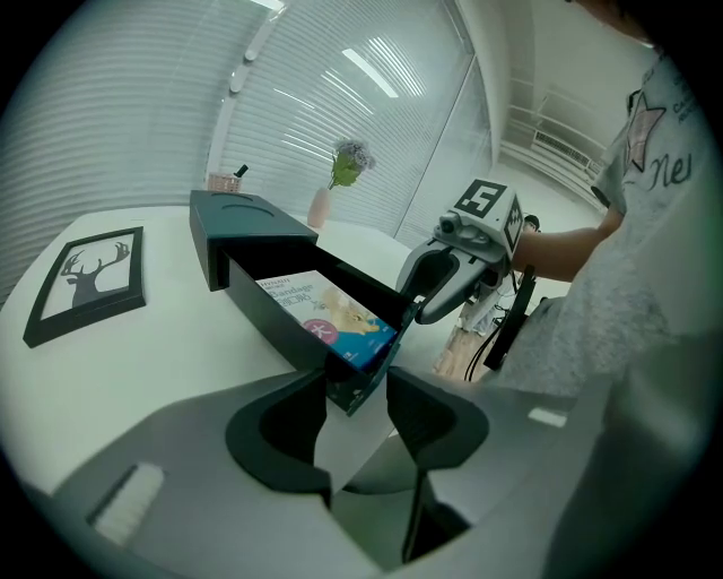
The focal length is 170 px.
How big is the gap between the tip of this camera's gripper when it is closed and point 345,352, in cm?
1.8

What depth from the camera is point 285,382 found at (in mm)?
67

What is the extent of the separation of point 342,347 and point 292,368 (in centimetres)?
5.7

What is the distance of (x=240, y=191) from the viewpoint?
420 mm

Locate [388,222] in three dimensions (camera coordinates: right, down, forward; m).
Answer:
(0.196, -0.407, 1.043)

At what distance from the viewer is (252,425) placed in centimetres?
3.8

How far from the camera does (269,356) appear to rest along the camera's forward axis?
0.133 m

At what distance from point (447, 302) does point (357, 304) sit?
9.7cm

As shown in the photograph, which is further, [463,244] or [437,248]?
[437,248]

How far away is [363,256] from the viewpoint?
0.470 metres

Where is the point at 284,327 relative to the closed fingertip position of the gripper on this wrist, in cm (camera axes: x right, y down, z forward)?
(-5.9, -2.4, 0.1)

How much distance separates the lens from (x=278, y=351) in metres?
0.137

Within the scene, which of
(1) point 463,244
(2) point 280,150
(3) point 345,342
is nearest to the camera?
(3) point 345,342

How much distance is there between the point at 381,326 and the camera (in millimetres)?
142

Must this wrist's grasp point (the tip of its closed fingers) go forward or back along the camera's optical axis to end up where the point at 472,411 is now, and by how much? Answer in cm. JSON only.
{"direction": "back", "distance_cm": 6.6}

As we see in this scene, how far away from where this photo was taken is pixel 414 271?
0.709 feet

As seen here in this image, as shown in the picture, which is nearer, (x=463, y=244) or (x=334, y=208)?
(x=463, y=244)

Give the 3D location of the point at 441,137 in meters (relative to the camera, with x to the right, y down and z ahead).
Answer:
(0.565, -1.001, 0.862)

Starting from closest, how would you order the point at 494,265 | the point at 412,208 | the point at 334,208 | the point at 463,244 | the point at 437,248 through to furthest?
the point at 494,265
the point at 463,244
the point at 437,248
the point at 334,208
the point at 412,208

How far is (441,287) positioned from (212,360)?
22.7 centimetres

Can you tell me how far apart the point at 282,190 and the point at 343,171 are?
0.748 ft

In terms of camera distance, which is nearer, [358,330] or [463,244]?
[358,330]

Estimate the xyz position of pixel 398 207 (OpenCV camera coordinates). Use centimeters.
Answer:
(26.2, -50.3, 102.2)

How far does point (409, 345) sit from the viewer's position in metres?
0.229

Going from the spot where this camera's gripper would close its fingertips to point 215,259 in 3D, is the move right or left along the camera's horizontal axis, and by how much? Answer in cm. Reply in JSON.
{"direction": "left", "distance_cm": 15.9}

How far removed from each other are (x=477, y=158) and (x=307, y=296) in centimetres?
249.3

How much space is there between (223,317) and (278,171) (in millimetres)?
531
